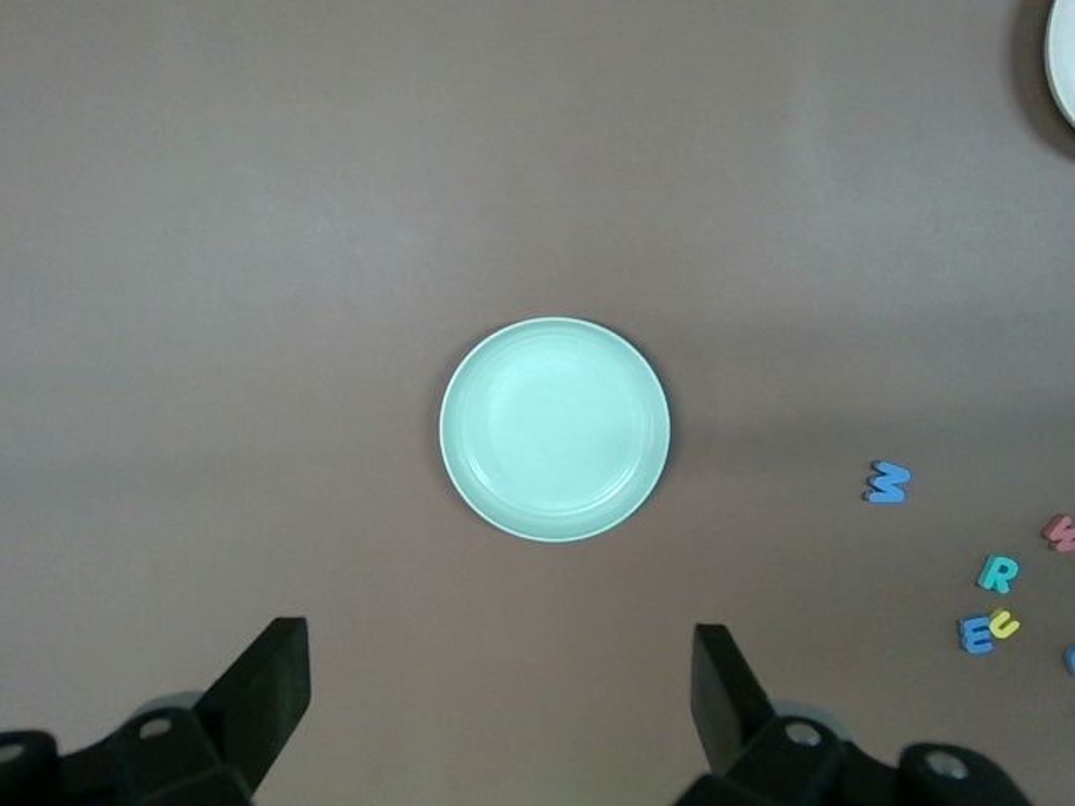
the mint green plate measured width: 20 centimetres.
camera-to-mint green plate distance: 58 centimetres.
